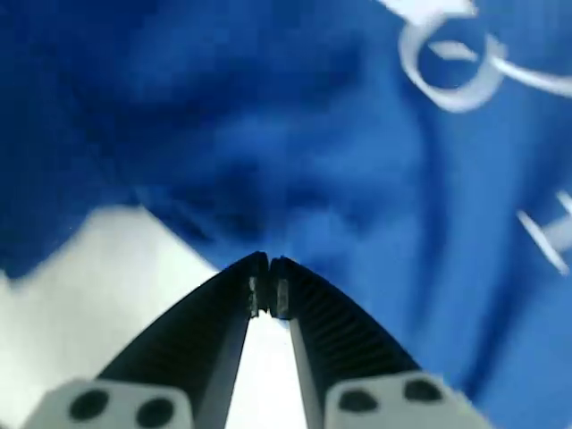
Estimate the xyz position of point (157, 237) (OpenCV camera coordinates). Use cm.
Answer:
(-5.1, 0.8, 15.1)

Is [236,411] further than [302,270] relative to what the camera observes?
Yes

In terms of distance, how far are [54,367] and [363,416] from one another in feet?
0.547

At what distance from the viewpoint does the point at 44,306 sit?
166mm

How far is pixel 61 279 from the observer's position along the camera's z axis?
0.526 feet

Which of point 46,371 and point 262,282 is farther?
point 46,371

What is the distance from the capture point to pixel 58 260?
0.157m

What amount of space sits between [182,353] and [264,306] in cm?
4.0

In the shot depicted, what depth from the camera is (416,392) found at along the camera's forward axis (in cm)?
7.6

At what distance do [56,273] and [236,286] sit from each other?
87 millimetres

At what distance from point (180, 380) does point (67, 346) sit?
0.123m

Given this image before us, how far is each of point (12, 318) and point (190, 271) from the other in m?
0.082

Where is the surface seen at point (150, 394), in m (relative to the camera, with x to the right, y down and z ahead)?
(-0.026, 0.033, 0.073)

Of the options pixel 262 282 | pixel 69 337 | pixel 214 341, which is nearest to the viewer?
pixel 214 341

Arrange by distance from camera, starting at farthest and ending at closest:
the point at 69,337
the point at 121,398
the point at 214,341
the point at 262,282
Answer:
the point at 69,337, the point at 262,282, the point at 214,341, the point at 121,398

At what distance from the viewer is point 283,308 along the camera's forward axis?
0.121 meters

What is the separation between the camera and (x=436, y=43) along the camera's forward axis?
0.429ft

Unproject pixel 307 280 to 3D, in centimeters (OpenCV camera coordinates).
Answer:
(0.4, 2.0, 12.1)

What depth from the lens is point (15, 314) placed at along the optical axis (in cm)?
16.9

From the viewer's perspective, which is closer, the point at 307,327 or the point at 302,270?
the point at 307,327

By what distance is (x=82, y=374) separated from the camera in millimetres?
183

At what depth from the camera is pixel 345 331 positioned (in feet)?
0.320
